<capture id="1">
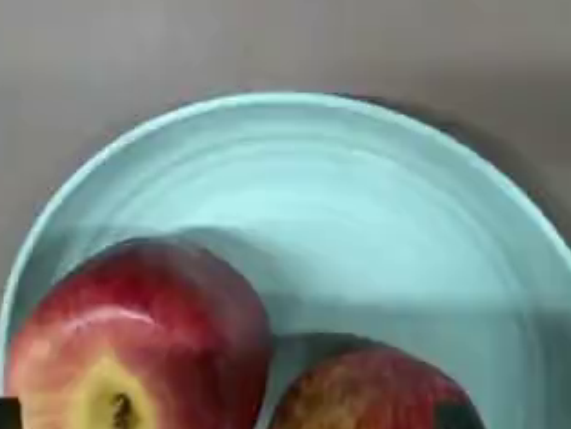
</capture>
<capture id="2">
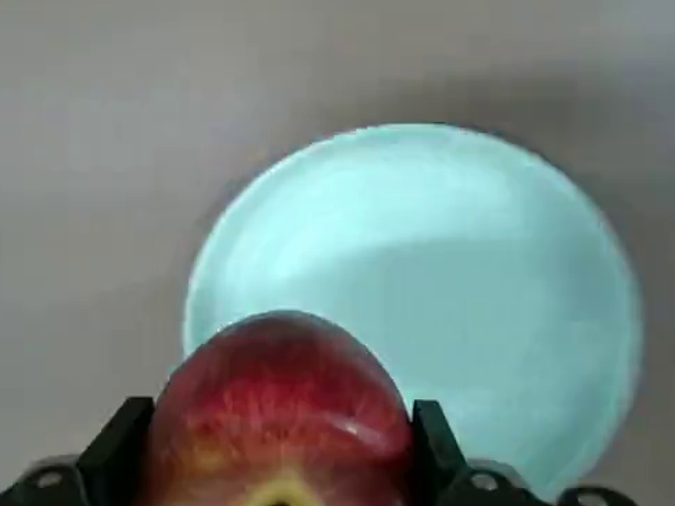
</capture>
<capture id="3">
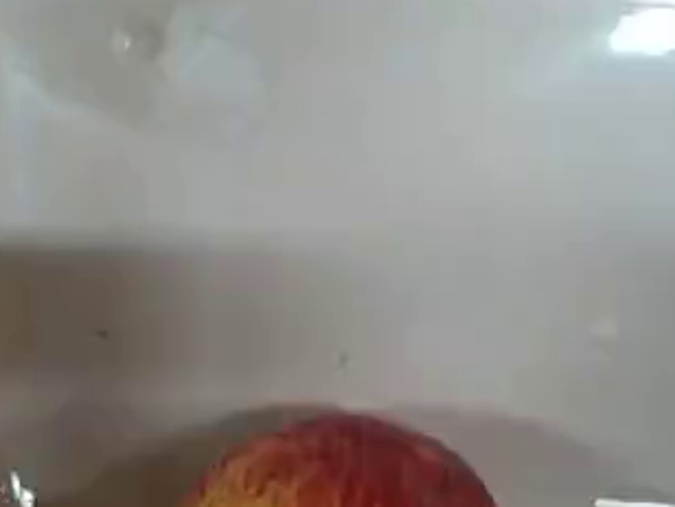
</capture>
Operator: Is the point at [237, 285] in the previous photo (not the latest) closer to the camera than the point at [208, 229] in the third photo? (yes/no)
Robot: No
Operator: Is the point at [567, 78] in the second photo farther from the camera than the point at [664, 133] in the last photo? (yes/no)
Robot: Yes
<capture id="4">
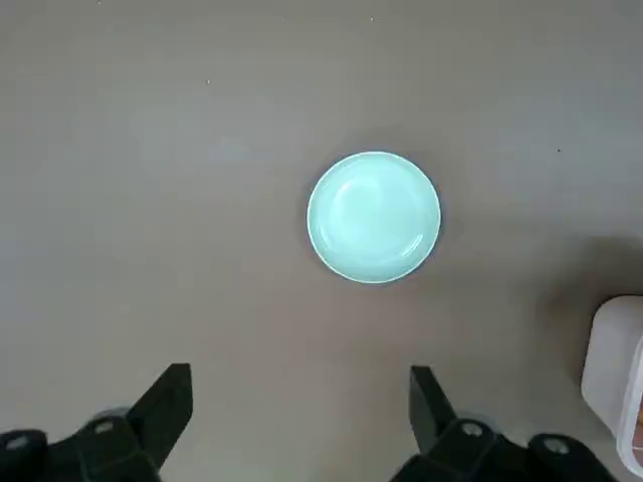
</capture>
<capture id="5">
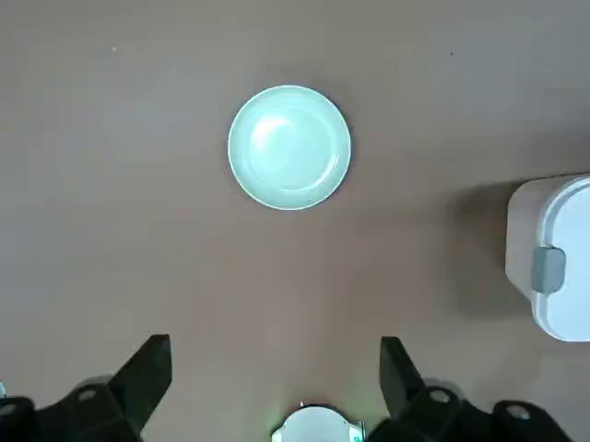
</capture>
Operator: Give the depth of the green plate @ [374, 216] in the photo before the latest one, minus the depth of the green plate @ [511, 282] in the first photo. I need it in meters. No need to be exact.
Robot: 0.38 m
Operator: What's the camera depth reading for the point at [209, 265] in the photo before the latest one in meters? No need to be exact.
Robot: Approx. 0.65 m
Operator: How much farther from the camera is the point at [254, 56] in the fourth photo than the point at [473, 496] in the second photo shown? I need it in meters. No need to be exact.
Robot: 0.49 m
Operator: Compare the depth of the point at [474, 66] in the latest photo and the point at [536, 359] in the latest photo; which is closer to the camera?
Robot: The point at [474, 66] in the latest photo
